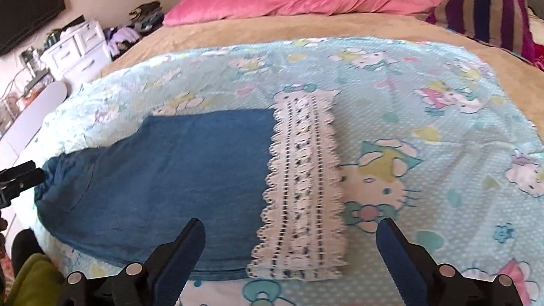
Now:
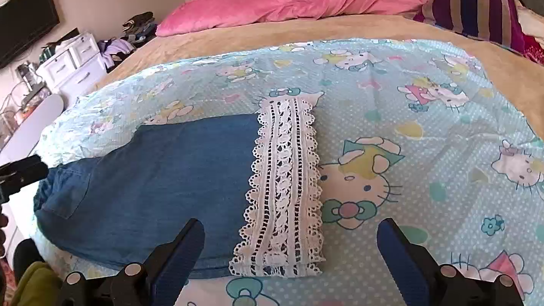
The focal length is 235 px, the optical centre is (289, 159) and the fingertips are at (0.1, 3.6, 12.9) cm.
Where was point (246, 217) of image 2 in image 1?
[264, 217]
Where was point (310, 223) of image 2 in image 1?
[333, 227]
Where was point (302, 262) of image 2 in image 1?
[324, 266]
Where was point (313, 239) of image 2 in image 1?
[336, 243]
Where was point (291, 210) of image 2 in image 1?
[313, 212]
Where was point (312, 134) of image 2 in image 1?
[332, 133]
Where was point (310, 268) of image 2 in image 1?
[331, 271]
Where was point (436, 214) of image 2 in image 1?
[452, 220]
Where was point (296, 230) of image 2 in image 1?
[319, 233]
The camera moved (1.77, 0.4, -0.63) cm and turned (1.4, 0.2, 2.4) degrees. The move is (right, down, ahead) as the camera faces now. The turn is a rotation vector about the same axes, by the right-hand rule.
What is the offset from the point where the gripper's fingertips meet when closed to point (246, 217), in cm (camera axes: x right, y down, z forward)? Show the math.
Match in image 1: (264, 217)
Lens distortion: small
With the camera's turn undone = (264, 217) rotated by (-1.4, -0.2, -2.4) degrees = (266, 224)
Disparity in x = 266 − 246 = 20 px
Pixels from centre = 266 − 289 = -23 px
Depth = (focal length × move right − pixels from centre × move ahead) / disparity = (235 × 1.77 − (-23) × (-0.63)) / 20 = (415.95 − 14.49) / 20 = 401.46 / 20 = 20.1 cm
Right of the camera = (x − centre x) × depth / focal length = (246 − 289) × 20.1 / 235 = -3.7 cm
Down from the camera = (y − centre y) × depth / focal length = (217 − 159) × 20.1 / 235 = 5.0 cm
From the fingertips = (right, down, depth) − fingertips = (-3.7, 5.0, 20.1) − (0.1, 3.6, 12.9) = (-3.8, 1.4, 7.2) cm
Between the fingers? no
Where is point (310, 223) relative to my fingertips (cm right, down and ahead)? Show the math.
Match in image 1: (333, 227)
Lens distortion: too large to triangulate
Depth ≈ 17.8 cm
Right of the camera ≈ 1.7 cm
Down from the camera ≈ 5.0 cm
From the fingertips = (right, down, depth) − fingertips = (1.7, 5.0, 17.8) − (0.1, 3.6, 12.9) = (1.6, 1.4, 4.9) cm
Between the fingers? no
